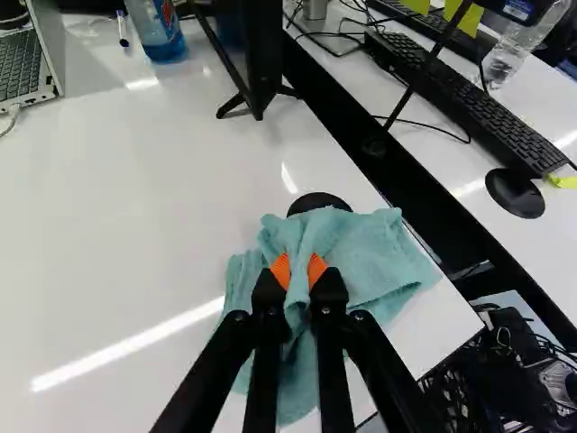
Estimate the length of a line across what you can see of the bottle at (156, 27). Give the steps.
True size ≈ 8.1 cm
Endpoints: (138, 35), (178, 18)
Size in pixels = √((178 − 138)² + (35 − 18)²) = 43 px
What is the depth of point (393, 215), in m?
0.23
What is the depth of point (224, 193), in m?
0.28
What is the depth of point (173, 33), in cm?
39.3
